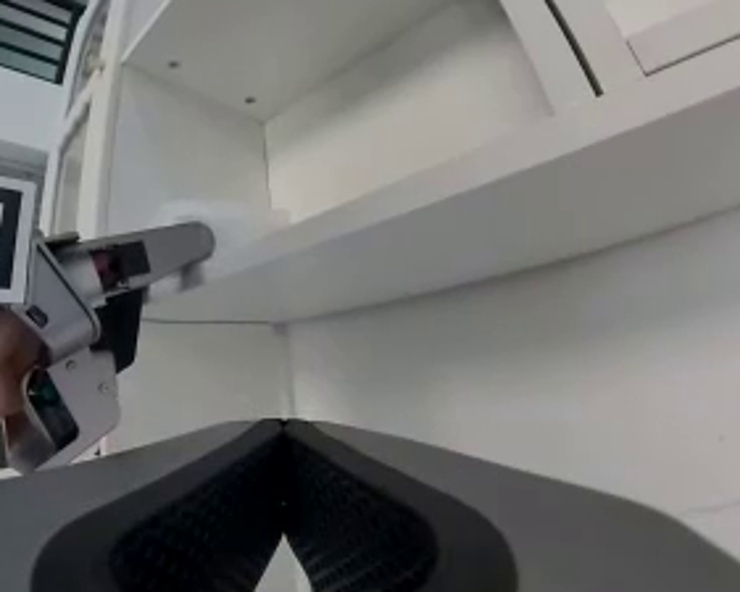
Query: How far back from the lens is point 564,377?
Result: Point 564,377 has a depth from the camera of 346 mm.
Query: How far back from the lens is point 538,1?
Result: Point 538,1 has a depth from the camera of 123 mm.
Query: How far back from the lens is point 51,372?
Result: Point 51,372 has a depth from the camera of 163 mm.
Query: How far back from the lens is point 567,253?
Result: Point 567,253 has a depth from the camera of 322 mm.
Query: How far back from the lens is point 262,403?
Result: Point 262,403 has a depth from the camera of 482 mm.
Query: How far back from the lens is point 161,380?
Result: Point 161,380 has a depth from the camera of 376 mm.
